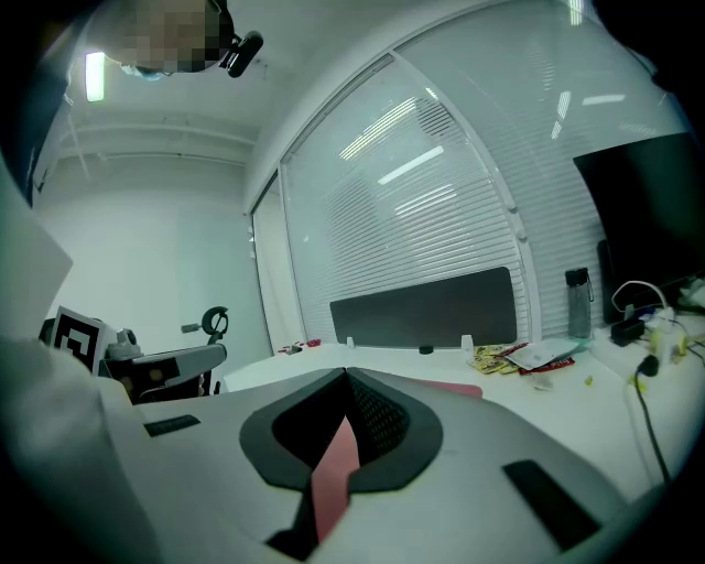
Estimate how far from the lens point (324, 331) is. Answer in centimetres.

It's 101.6 cm away.

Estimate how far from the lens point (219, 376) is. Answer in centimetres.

It's 132.0 cm away.

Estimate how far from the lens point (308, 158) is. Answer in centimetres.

It's 105.7 cm away.

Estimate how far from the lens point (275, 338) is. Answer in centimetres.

It's 182.2 cm away.

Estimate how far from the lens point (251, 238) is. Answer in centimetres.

It's 189.1 cm away.

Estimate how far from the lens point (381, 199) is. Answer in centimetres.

It's 70.0 cm away.

